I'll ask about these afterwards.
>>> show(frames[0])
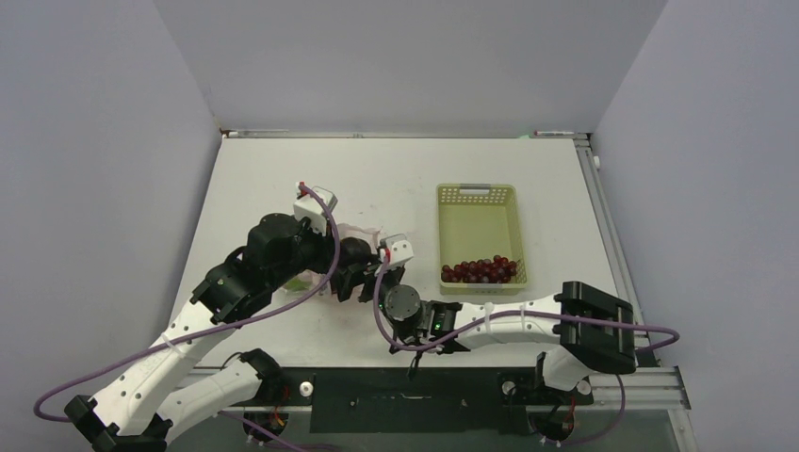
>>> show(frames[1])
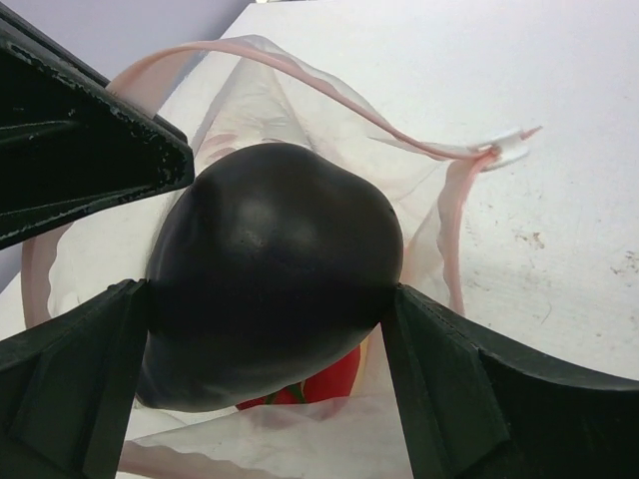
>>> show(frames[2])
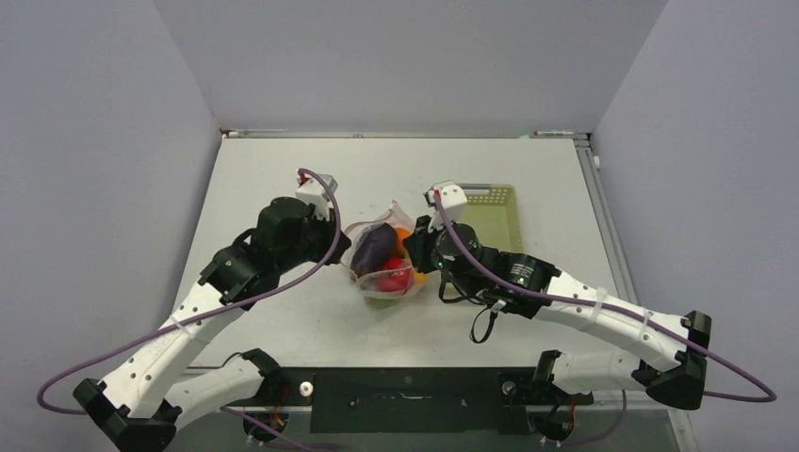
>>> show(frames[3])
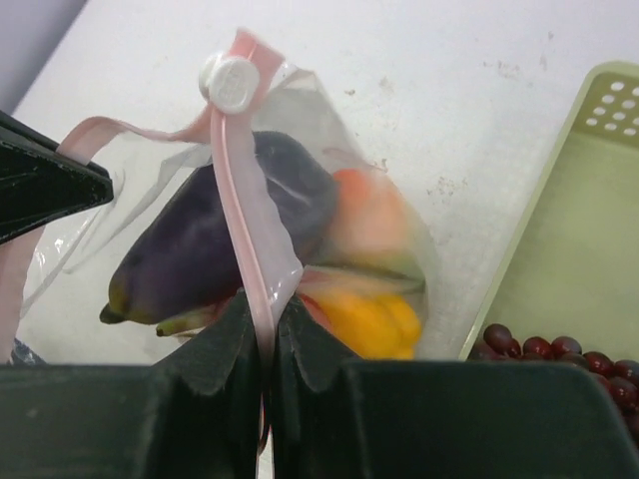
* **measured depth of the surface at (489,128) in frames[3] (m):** 0.445
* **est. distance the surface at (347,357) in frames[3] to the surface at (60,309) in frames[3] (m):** 0.490
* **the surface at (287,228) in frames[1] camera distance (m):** 0.115
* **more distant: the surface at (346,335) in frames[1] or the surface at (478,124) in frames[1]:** surface at (478,124) in frames[1]
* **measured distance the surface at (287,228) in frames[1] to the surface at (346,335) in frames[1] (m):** 0.036
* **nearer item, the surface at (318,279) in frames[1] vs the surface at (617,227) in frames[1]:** surface at (318,279) in frames[1]
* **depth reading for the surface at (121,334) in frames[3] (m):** 0.444
